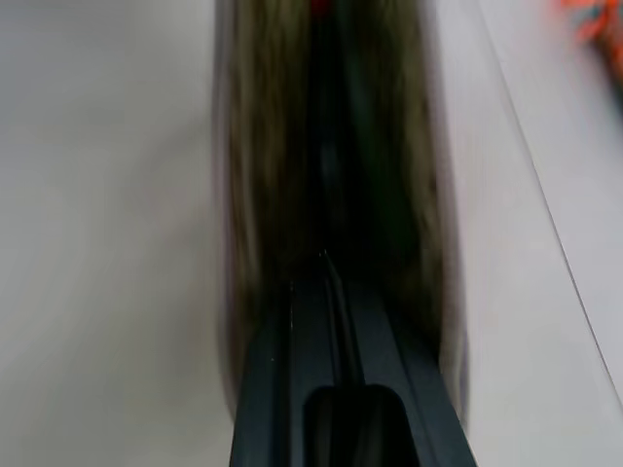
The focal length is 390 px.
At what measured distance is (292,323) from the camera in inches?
2.66

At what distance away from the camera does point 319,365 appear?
61 millimetres

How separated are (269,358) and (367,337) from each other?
0.67 inches

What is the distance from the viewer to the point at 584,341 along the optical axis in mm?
226

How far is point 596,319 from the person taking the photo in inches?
9.32

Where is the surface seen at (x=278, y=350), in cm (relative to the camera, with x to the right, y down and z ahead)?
(-0.5, 1.9, 6.3)

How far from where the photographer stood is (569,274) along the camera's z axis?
0.803ft

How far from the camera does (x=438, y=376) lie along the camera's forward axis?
0.201ft

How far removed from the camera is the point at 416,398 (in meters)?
0.058

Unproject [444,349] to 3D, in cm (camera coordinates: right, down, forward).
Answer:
(2.5, 2.1, 6.9)

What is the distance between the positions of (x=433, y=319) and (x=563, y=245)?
9.15 inches

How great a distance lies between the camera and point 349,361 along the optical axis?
0.205 ft

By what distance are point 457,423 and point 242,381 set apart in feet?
0.108

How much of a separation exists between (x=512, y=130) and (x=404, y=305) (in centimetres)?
26.7

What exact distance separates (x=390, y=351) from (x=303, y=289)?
0.065 ft

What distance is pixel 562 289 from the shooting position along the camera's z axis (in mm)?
236

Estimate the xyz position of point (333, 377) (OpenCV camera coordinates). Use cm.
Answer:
(0.4, 2.3, 6.0)
